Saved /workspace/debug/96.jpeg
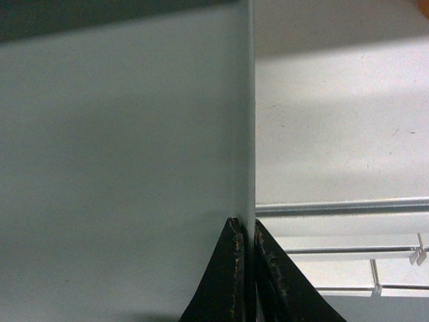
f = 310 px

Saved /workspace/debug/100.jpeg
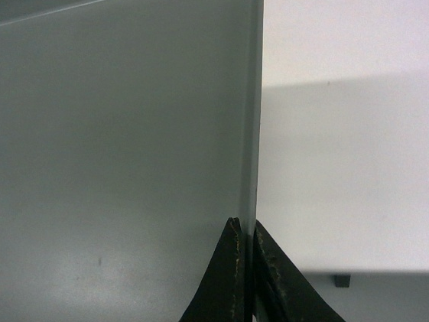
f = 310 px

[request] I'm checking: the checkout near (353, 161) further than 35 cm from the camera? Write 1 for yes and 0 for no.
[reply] 0
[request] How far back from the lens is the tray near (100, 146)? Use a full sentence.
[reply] The distance between the camera and the tray near (100, 146) comes out to 13.8 cm.
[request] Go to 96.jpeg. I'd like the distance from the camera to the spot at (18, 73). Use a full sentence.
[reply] The camera is separated from the spot at (18, 73) by 14.6 cm.
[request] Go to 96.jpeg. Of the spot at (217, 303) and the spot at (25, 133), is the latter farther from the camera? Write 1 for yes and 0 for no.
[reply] 1
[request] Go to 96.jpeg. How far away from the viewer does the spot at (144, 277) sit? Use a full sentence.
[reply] The spot at (144, 277) has a depth from the camera of 10.8 cm.
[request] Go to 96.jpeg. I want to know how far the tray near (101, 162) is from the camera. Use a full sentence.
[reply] The camera depth at the tray near (101, 162) is 12.5 cm.
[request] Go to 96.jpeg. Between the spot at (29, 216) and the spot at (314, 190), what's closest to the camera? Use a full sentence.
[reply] Comparing the spot at (29, 216) and the spot at (314, 190), the smaller distance from the camera belongs to the spot at (29, 216).
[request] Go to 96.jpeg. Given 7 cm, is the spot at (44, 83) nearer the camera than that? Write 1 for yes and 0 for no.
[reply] 0
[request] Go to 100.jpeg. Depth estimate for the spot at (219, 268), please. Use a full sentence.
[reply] The spot at (219, 268) is at a depth of 7.6 cm.
